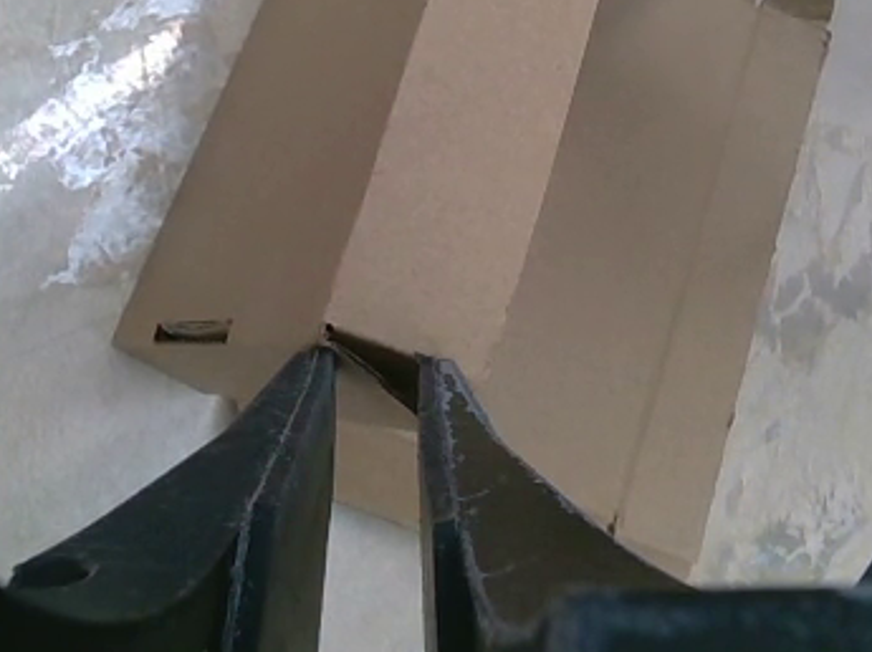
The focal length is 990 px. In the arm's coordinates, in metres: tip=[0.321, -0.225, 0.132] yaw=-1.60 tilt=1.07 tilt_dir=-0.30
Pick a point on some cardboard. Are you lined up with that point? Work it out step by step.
Cardboard: at (398, 183)
Where the gripper would land if it went straight down: (373, 372)
Error right in the image ≈ 0.002 m
Error up in the image ≈ 0.028 m
Image right, in the arm's axes = (cos(yaw), sin(yaw)) = (cos(-1.60), sin(-1.60)) = (-0.029, -1.000)
Image up, in the arm's axes = (-sin(yaw), cos(yaw)) = (1.000, -0.029)
Move = error right · image right + error up · image up = 0.002 · (-0.029, -1.000) + 0.028 · (1.000, -0.029) = (0.028, -0.003) m
Target = tip + move = (0.321, -0.225) + (0.028, -0.003) = (0.349, -0.228) m
Length of the move = √(0.028² + (-0.003)²) = 0.028 m
Lined up (within 0.02 m)? 0.028 ≥ 0.02, so no
